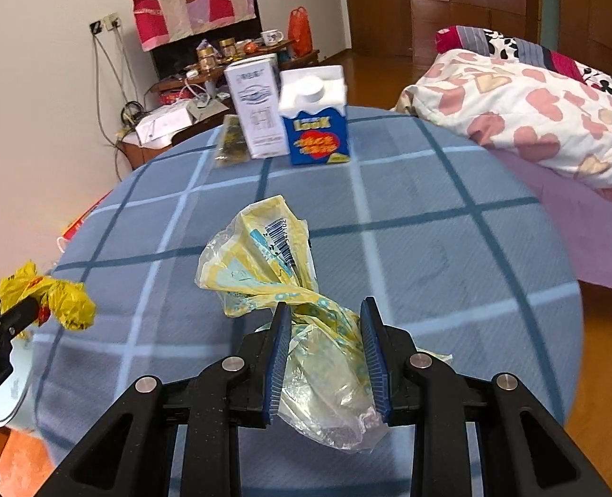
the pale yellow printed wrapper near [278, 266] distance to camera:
15 cm
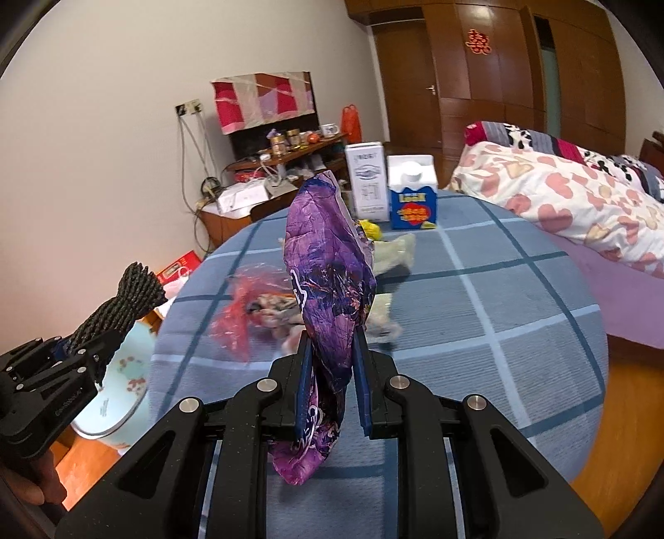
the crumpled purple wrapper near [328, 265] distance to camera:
11 cm
